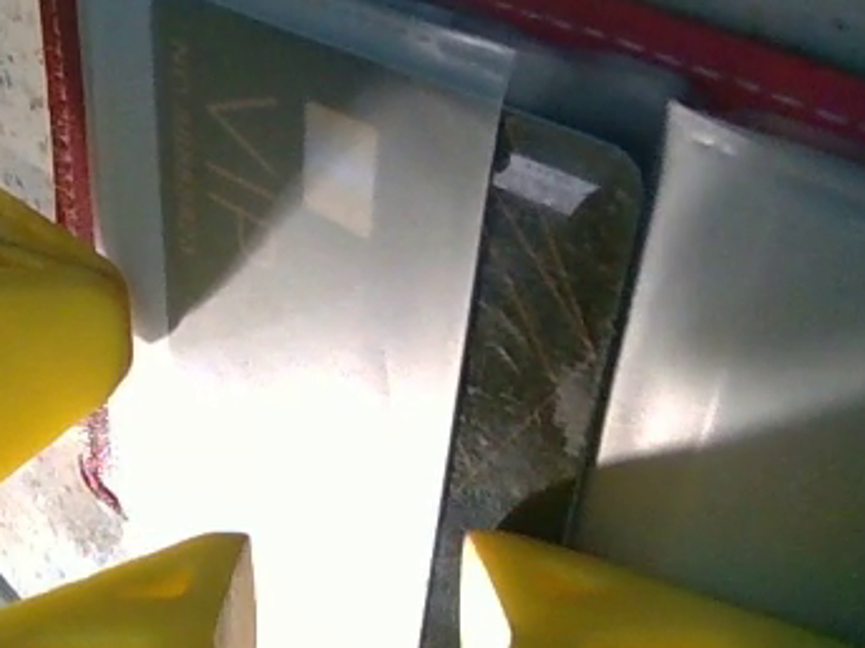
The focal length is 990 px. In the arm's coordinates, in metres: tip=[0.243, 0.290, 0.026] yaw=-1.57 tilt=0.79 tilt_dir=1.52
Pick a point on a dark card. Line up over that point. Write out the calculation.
Dark card: pixel (529, 408)
Going straight down, the gripper lands at: (428, 528)
Error right in the image ≈ 0.011 m
Error up in the image ≈ 0.020 m
Image right, in the arm's axes = (cos(yaw), sin(yaw)) = (cos(-1.57), sin(-1.57)) = (0.001, -1.000)
Image up, in the arm's axes = (-sin(yaw), cos(yaw)) = (1.000, 0.001)
Move = error right * image right + error up * image up = 0.011 * (0.001, -1.000) + 0.020 * (1.000, 0.001) = (0.020, -0.011) m
New position = tip + move = (0.243, 0.290) + (0.020, -0.011) = (0.263, 0.279) m
Length of the move = sqrt(0.020^2 + (-0.011)^2) = 0.023 m
Lined up before moving (within 0.02 m)? 0.023 >= 0.02, so no
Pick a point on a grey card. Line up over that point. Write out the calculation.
Grey card: pixel (292, 172)
Going straight down, the gripper lands at: (428, 528)
Error right in the image ≈ -0.017 m
Error up in the image ≈ 0.035 m
Image right, in the arm's axes = (cos(yaw), sin(yaw)) = (cos(-1.57), sin(-1.57)) = (0.001, -1.000)
Image up, in the arm's axes = (-sin(yaw), cos(yaw)) = (1.000, 0.001)
Move = error right * image right + error up * image up = -0.017 * (0.001, -1.000) + 0.035 * (1.000, 0.001) = (0.035, 0.017) m
New position = tip + move = (0.243, 0.290) + (0.035, 0.017) = (0.278, 0.307) m
Length of the move = sqrt(0.035^2 + 0.017^2) = 0.039 m
Lined up before moving (within 0.02 m)? 0.039 >= 0.02, so no
